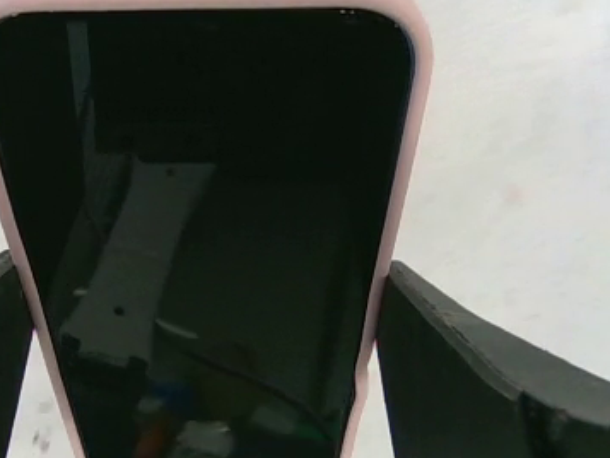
(1) Along the viewing direction, how far away is the point at (443, 123) (m)?
Solution: Around 0.271 m
(2) the depth at the point at (11, 58) (m)?
Solution: Around 0.102 m
(3) The point at (332, 342) or the point at (352, 93), farther from camera?
Solution: The point at (332, 342)
(4) Estimate the distance from the camera to the point at (458, 376). (Unit: m)
Solution: Around 0.096 m
(5) The point at (443, 123) from the point at (332, 342), distance (m)?
Solution: Around 0.146 m
(6) How far away does the point at (299, 117) sit from the point where this was shot (m)?
Solution: Around 0.113 m
